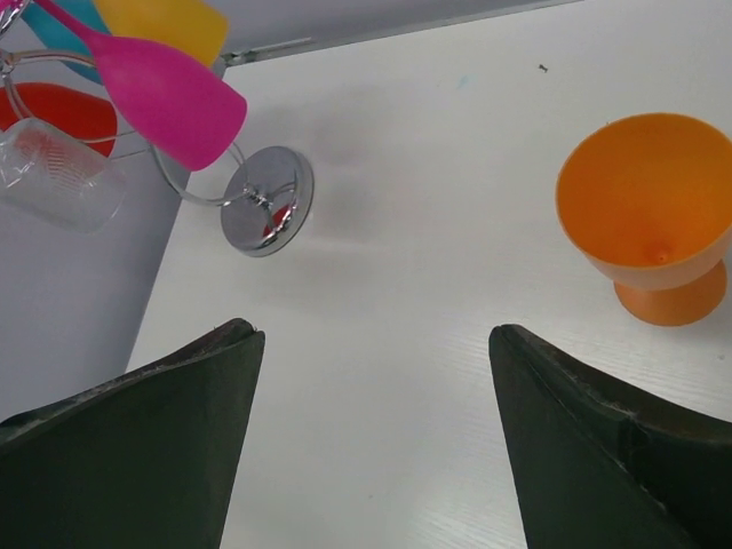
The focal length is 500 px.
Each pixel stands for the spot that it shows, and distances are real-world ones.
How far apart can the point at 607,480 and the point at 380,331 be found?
0.425 meters

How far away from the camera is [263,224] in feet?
2.027

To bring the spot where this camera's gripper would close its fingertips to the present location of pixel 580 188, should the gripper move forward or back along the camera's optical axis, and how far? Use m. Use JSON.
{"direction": "forward", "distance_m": 0.120}

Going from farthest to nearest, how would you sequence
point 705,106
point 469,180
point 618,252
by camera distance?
point 469,180
point 705,106
point 618,252

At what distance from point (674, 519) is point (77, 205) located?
1.403ft

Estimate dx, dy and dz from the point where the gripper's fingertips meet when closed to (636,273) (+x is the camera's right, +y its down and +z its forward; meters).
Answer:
(0.131, -0.018, 0.088)

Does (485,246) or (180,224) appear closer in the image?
(485,246)

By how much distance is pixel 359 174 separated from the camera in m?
0.573

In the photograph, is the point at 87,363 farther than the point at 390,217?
Yes

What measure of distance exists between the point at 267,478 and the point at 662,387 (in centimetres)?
39.3

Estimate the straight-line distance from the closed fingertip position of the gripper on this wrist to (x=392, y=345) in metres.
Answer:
0.341

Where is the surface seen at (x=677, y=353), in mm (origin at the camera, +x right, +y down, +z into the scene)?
(226, 58, 347)

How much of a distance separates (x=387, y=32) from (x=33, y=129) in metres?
0.422

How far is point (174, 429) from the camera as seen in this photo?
0.301 feet

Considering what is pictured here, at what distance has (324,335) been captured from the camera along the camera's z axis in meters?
0.538

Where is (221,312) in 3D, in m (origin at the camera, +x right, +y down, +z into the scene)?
(-0.185, 0.049, 0.640)

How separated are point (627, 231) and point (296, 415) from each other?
1.224 feet

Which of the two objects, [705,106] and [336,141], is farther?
[336,141]

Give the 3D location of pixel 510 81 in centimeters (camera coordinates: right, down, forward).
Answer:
(14.6, -19.4, 49.0)

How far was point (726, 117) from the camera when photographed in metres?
0.369

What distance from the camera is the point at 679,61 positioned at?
0.400 m

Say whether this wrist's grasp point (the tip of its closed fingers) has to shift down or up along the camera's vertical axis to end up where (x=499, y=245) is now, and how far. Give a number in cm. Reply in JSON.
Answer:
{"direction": "up", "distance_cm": 4.4}

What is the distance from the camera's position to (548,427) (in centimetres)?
10.1

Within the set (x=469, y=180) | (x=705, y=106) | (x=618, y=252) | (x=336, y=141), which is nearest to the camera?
(x=618, y=252)

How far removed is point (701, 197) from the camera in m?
0.265

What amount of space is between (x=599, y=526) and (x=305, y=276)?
51.2cm

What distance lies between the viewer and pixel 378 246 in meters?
0.529
